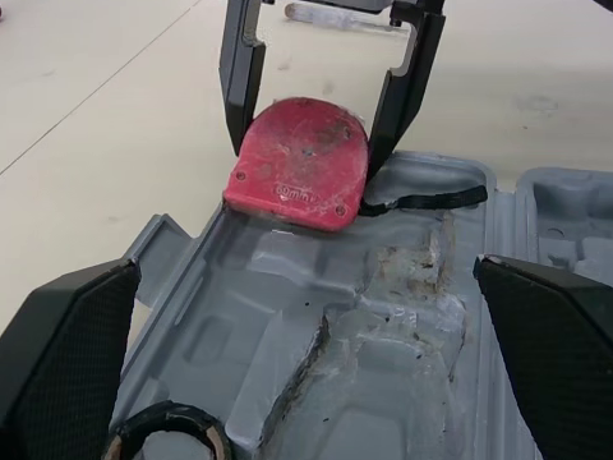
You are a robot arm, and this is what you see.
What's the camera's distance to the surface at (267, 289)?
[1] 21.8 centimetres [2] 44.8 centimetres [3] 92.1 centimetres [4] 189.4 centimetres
[1] 21.8 centimetres
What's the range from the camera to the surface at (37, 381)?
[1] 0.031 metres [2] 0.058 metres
[2] 0.058 metres
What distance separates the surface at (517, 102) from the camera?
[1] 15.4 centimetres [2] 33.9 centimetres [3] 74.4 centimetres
[2] 33.9 centimetres
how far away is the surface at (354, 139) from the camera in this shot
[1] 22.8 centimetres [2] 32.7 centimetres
[1] 22.8 centimetres
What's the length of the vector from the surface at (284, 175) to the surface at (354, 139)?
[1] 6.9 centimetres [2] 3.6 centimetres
[2] 3.6 centimetres
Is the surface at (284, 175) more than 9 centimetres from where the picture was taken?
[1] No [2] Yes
[2] Yes
